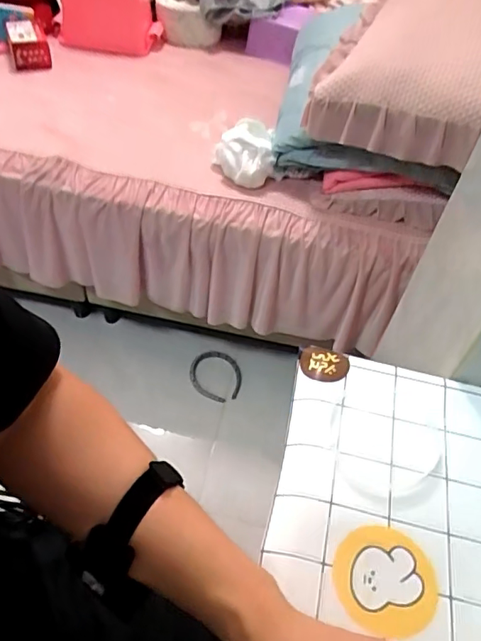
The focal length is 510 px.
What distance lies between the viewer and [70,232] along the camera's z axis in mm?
1115

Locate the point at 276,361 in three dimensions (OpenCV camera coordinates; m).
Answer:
(0.099, 0.112, 1.412)

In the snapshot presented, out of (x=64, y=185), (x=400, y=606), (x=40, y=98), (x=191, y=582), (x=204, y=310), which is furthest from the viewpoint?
(x=40, y=98)

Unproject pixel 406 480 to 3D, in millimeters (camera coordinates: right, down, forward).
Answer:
(144, 139, 446)

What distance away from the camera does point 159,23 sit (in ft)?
4.902

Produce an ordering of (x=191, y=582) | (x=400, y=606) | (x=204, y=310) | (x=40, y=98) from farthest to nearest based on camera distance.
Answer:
(x=40, y=98) → (x=204, y=310) → (x=400, y=606) → (x=191, y=582)

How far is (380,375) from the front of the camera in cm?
51.4

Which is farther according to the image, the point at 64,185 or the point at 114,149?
the point at 114,149

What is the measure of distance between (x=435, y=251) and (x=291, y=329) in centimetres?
38.7

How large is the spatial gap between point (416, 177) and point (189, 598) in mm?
899

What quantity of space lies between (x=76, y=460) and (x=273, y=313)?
0.818 meters

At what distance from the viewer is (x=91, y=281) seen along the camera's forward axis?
120.3cm

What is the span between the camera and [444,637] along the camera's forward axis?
37.3 centimetres

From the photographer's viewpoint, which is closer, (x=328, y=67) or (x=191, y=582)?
(x=191, y=582)

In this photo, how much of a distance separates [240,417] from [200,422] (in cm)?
10.9

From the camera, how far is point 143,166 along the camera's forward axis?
135.0 cm

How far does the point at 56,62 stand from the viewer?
1.317 meters

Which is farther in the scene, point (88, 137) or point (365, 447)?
point (88, 137)

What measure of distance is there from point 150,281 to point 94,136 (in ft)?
1.578

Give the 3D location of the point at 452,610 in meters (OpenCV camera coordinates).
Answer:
(0.159, 0.217, 0.385)

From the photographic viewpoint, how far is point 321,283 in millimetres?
1137

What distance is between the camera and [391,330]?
1.170 meters

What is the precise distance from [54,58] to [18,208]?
18.89 inches
